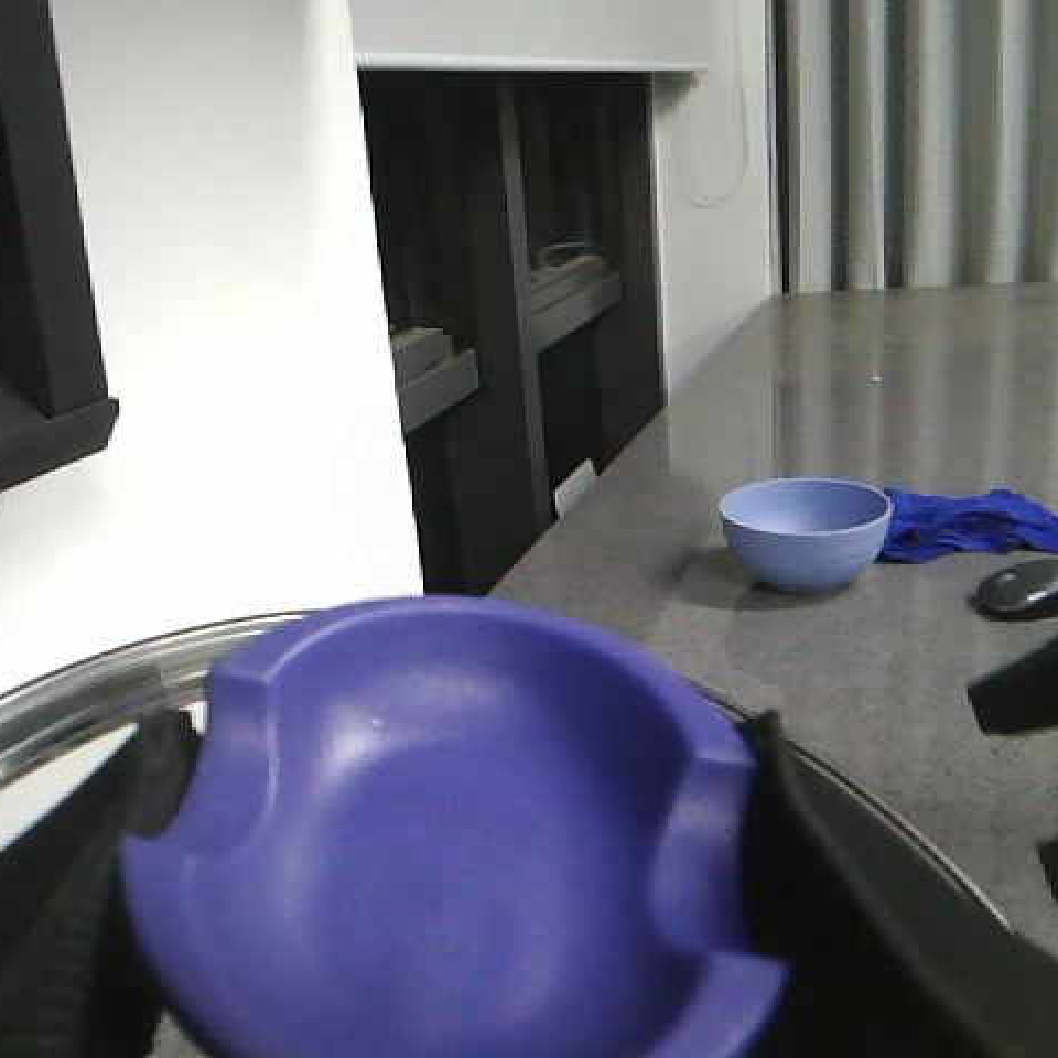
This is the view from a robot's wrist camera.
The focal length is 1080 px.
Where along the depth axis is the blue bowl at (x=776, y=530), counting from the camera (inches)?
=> 38.8
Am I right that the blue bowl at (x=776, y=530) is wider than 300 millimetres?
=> No
